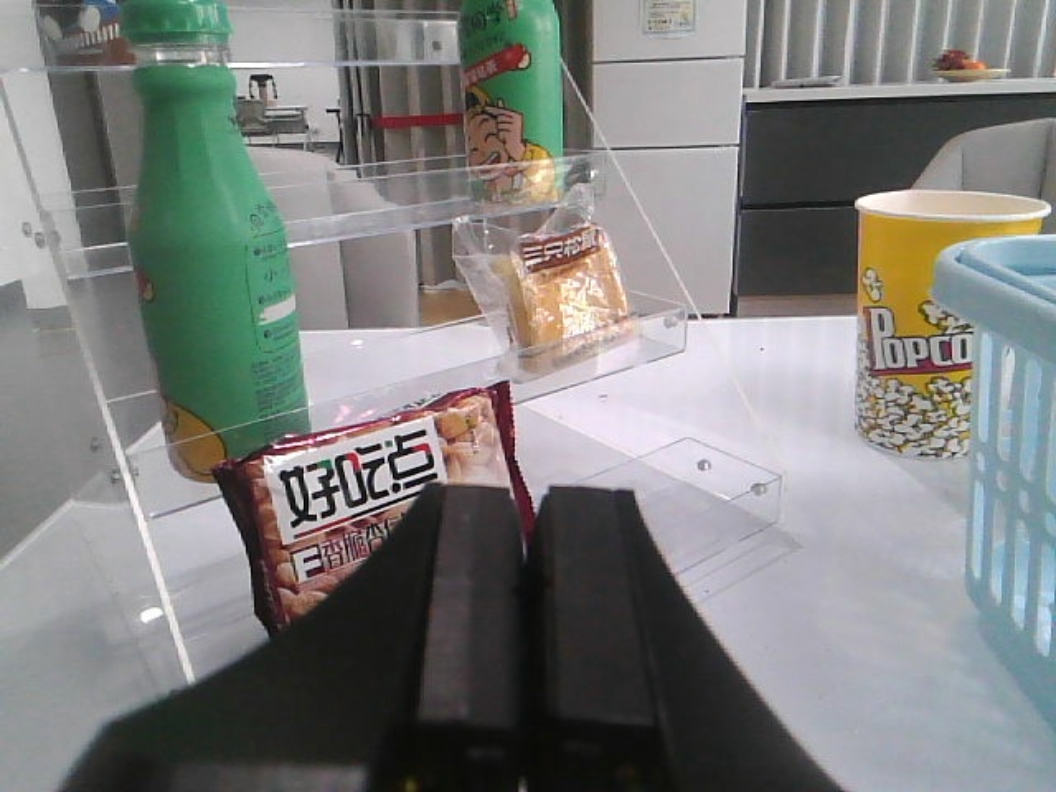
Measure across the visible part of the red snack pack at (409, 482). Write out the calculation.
Actual span: about 13.6 cm
Endpoints: (246, 547), (513, 442)
Span in pixels = sqrt((513 - 246)^2 + (547 - 442)^2) = 287 px
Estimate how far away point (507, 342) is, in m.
0.476
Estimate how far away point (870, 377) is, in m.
0.593
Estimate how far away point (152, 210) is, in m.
0.339
